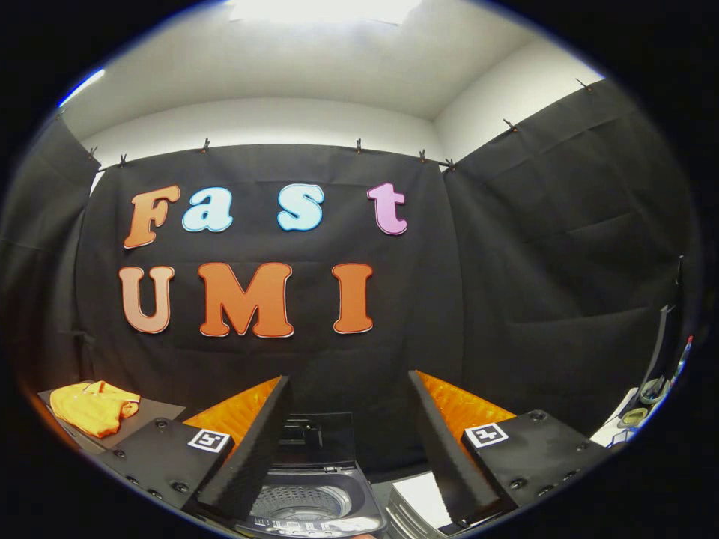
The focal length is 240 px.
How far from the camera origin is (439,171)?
1.315m

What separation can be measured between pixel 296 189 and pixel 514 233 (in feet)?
3.342

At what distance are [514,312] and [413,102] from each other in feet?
7.936

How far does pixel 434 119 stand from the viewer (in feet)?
6.823

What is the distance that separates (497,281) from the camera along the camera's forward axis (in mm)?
967

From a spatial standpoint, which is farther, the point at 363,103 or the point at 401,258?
the point at 363,103

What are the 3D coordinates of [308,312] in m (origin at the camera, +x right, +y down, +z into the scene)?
(-0.201, 0.195, 0.925)

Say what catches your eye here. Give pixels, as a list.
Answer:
- clothes (93, 406)
- washing machine (313, 498)

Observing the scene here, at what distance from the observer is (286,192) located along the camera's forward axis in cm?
100.9

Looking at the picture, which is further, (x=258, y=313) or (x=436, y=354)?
(x=436, y=354)

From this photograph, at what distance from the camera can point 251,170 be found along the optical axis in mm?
982

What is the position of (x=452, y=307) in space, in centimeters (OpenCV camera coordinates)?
(46.7, 21.4, 113.1)

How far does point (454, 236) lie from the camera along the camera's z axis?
1.228 meters

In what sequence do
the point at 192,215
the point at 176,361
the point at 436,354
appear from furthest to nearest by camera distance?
the point at 436,354, the point at 192,215, the point at 176,361

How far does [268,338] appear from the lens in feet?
2.809

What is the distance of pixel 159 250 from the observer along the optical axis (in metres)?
0.772

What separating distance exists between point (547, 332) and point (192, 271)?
145.4 cm

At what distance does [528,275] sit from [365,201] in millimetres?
844
